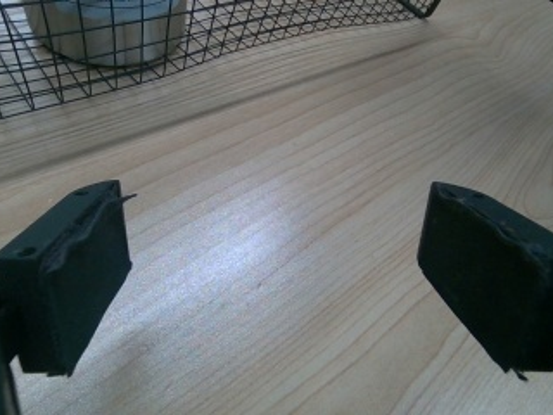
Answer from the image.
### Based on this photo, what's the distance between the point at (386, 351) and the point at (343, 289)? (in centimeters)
About 2.9 cm.

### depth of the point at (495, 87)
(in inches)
I'd say 11.8 in.

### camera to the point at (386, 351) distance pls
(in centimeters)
Somewhere near 15.2 cm.

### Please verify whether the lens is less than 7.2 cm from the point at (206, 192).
no

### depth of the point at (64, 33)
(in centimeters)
Approximately 17.8 cm.

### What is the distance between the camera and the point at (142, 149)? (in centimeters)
That's 17.6 cm.

